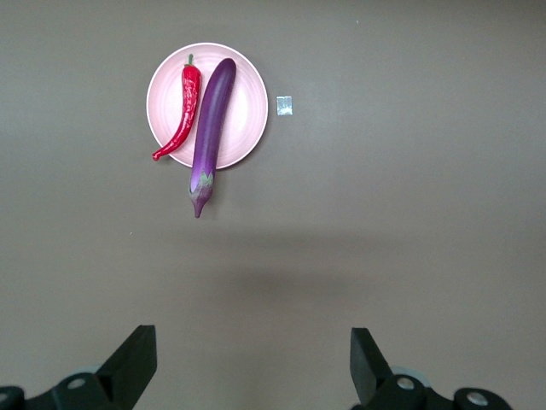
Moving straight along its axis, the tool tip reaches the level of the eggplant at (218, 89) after 36.2 cm.
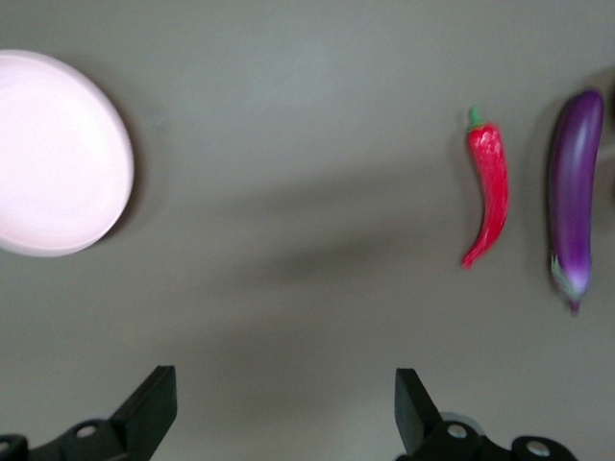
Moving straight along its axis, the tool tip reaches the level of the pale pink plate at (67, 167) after 23.8 cm.
